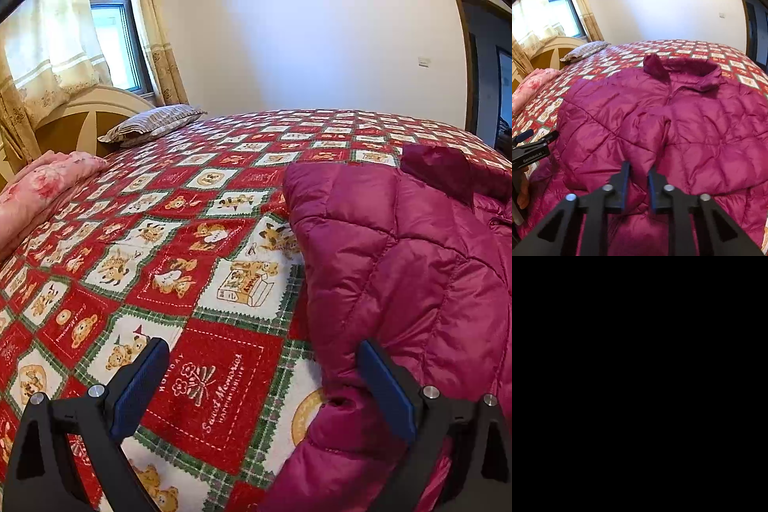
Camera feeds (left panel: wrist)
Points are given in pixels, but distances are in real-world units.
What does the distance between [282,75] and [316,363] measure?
2.024 metres

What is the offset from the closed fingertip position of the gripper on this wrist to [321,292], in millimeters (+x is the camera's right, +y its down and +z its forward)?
(33, -21, 3)

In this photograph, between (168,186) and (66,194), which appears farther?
(66,194)

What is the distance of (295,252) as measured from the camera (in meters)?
0.234

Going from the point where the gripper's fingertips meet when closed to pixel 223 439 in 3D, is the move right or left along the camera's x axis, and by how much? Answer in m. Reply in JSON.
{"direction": "left", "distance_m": 0.024}

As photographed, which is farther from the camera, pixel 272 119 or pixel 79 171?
pixel 272 119

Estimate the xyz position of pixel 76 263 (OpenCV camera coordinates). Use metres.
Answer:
(-0.270, 0.007, 0.290)

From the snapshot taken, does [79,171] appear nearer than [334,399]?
No

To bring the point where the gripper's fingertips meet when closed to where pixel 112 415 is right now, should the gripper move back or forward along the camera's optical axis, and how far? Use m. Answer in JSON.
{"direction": "back", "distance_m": 0.075}

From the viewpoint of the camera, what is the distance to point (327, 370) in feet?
0.405

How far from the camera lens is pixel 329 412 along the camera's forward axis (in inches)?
4.30

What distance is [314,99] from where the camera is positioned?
1556 mm

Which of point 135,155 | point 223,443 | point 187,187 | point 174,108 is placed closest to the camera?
point 223,443

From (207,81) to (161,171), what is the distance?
5.810 ft

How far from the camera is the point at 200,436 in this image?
117 mm

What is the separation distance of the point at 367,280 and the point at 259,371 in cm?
9.2

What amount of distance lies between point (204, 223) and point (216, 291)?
13.0 cm

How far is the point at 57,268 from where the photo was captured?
29.4cm

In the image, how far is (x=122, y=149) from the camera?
46.00 inches

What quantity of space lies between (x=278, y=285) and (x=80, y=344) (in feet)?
0.669

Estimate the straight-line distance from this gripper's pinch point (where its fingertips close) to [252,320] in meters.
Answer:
0.056

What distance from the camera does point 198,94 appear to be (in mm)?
1739

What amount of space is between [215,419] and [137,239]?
26.2 cm

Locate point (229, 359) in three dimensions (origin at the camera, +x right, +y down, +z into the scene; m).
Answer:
(-0.019, 0.073, 0.160)

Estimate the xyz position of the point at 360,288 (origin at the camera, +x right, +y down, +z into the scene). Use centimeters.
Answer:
(5.5, 1.7, 11.8)

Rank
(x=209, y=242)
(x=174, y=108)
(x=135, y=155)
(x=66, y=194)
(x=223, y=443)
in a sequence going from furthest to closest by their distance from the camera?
(x=174, y=108)
(x=135, y=155)
(x=66, y=194)
(x=209, y=242)
(x=223, y=443)

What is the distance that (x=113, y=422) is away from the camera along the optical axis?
0.051 meters
